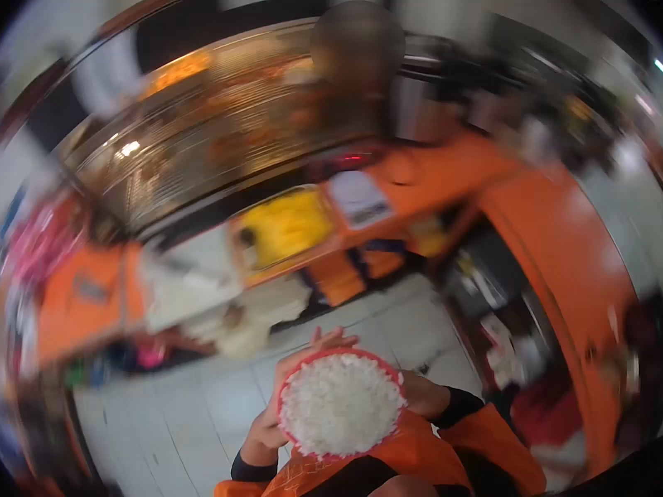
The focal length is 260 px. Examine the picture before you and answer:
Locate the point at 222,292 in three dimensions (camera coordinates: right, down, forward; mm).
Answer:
(-298, 121, 646)

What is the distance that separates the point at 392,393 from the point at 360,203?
25.07 inches

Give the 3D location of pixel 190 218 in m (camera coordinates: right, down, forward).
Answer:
(-0.455, -0.099, 0.728)

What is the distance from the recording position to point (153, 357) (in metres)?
1.153

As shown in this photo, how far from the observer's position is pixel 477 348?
1.190m

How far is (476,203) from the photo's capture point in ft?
2.591

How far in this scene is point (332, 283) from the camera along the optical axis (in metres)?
1.133

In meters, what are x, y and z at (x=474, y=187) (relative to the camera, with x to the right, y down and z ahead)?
(0.507, -0.216, 0.779)

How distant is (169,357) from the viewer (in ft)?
3.847

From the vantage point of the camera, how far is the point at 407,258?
1.284 m

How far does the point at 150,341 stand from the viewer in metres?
1.115

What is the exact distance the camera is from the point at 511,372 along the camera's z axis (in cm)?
104.7

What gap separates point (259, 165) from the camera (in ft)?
2.338
